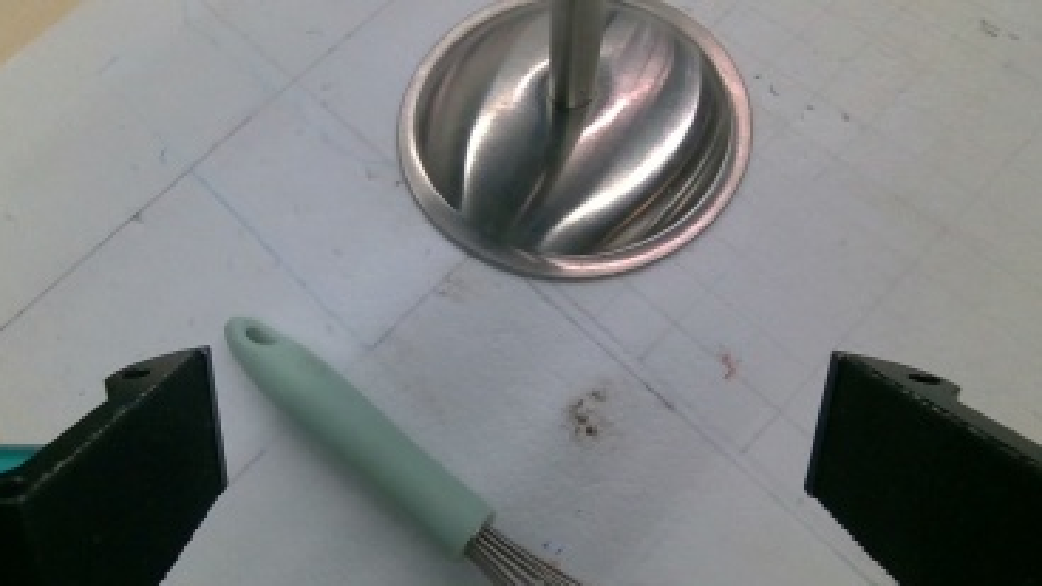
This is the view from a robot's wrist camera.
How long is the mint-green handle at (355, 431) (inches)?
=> Roughly 4.8 in at its longest.
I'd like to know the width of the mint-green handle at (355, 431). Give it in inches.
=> Roughly 0.8 in.
